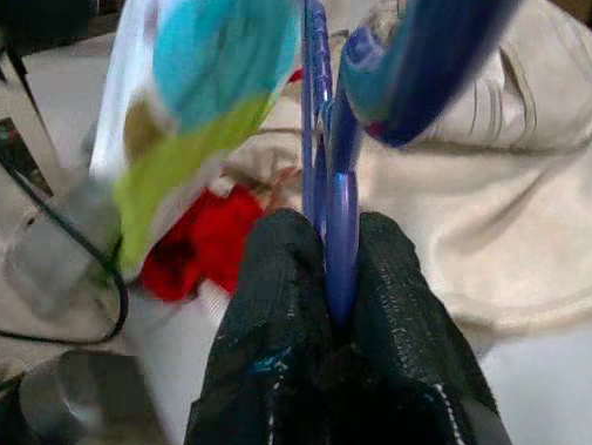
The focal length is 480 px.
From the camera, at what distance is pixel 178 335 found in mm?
339

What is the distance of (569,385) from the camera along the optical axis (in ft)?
0.960

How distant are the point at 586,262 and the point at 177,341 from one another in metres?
0.298

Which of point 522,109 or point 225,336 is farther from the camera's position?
point 522,109

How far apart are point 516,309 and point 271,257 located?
29.5 cm

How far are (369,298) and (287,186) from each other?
28.2 cm

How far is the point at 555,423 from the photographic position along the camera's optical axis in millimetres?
277

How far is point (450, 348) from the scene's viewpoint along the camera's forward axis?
0.061m

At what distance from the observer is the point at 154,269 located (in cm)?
34.2

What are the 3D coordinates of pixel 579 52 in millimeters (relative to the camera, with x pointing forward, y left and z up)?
(469, -281, 168)

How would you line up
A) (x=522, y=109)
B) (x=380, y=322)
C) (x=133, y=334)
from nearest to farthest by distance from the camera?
1. (x=380, y=322)
2. (x=133, y=334)
3. (x=522, y=109)

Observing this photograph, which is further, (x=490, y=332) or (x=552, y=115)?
(x=552, y=115)

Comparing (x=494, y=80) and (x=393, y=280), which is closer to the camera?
(x=393, y=280)

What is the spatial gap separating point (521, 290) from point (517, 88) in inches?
7.01

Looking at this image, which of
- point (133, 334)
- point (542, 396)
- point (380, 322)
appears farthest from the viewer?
point (133, 334)

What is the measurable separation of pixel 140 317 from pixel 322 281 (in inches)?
12.15

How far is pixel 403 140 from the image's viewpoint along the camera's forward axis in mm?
60

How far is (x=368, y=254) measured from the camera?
0.240ft

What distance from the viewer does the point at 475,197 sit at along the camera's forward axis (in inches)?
15.42

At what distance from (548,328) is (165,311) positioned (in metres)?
0.264

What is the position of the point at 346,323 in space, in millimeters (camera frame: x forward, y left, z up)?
(70, -7, -15)

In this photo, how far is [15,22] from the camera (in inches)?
9.49

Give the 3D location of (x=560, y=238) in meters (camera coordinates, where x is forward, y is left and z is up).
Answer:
(0.370, -0.203, -0.013)
